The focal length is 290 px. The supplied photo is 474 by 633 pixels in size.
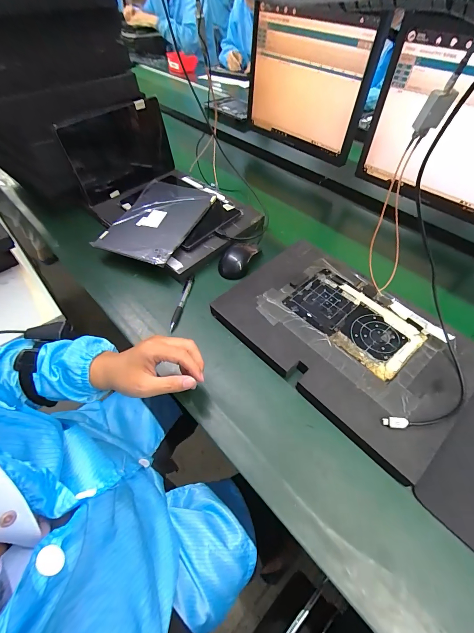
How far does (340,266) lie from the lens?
57.3 cm

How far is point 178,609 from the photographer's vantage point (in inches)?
16.31

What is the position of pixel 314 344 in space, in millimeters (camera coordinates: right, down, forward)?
(125, 45, 465)

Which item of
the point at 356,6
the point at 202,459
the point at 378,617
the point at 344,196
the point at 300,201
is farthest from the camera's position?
the point at 202,459

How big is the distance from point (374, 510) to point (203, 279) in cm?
44.8

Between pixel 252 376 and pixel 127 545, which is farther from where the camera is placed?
pixel 252 376

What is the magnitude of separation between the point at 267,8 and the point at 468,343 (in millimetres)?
831

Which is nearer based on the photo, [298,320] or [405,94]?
[298,320]

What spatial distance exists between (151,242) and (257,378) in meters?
0.345

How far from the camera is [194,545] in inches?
17.68

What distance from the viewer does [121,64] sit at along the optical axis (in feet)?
1.910

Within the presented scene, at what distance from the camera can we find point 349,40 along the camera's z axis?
2.087 ft

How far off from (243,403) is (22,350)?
32.7 cm

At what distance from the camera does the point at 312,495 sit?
1.211ft

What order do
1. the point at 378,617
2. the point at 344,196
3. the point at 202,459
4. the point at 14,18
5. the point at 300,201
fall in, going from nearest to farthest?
the point at 378,617 → the point at 14,18 → the point at 344,196 → the point at 300,201 → the point at 202,459

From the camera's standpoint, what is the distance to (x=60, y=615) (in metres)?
0.233

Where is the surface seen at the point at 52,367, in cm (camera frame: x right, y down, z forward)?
(-24.3, 6.8, 38.3)

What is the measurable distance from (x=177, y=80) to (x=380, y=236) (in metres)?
1.236

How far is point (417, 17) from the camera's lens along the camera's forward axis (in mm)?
508

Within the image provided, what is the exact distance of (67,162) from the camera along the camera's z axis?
0.580 m

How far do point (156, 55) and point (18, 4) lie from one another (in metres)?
1.247

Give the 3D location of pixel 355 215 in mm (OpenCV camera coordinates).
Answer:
(335, -286, 821)

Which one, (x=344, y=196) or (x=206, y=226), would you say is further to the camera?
(x=344, y=196)
